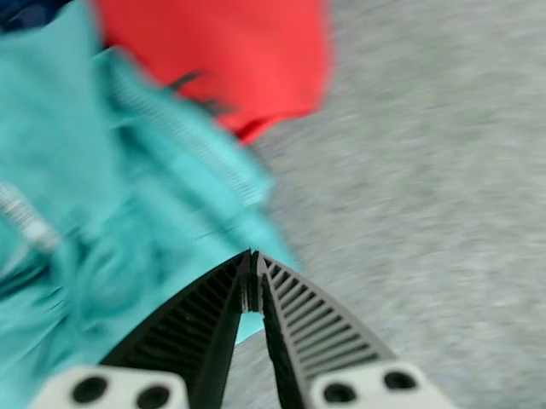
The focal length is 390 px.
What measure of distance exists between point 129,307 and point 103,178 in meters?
0.08

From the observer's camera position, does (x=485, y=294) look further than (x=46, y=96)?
Yes

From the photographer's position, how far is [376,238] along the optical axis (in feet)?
0.84

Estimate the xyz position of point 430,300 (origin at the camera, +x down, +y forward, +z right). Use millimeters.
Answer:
(66, 260, 109)

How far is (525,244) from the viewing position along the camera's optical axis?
0.27 m

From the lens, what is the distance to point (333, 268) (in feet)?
0.83

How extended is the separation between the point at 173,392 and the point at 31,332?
0.20 meters

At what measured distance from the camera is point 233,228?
23.4 cm

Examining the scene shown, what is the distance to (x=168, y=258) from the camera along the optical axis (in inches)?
9.17

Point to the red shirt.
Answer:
[231, 60]

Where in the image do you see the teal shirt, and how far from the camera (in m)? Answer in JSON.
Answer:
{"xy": [103, 214], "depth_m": 0.219}

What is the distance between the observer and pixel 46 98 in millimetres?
197

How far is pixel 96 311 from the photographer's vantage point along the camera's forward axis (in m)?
0.23

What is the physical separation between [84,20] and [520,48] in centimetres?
25.4

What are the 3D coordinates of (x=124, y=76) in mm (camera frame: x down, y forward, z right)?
(-67, 208, -76)

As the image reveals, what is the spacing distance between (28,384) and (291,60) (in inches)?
9.47

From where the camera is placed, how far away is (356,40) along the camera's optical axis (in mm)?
239
